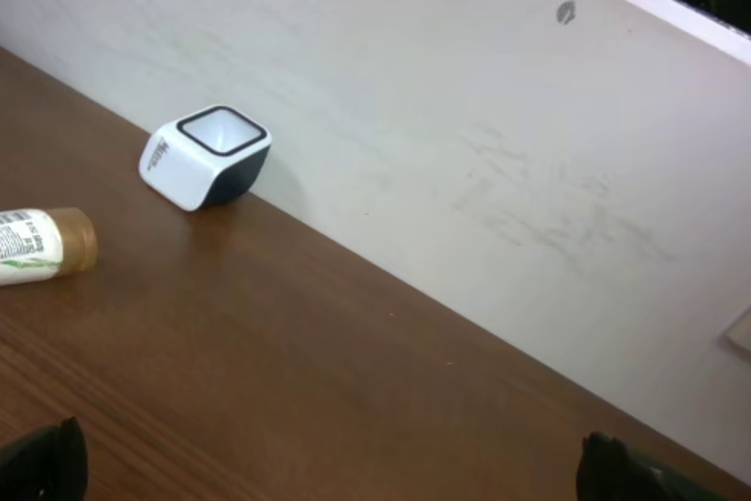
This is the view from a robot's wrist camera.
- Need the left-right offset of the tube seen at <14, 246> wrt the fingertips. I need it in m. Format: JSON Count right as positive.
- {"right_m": -0.188}
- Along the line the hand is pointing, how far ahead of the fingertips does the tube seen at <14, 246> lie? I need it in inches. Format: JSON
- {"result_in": 8.3}
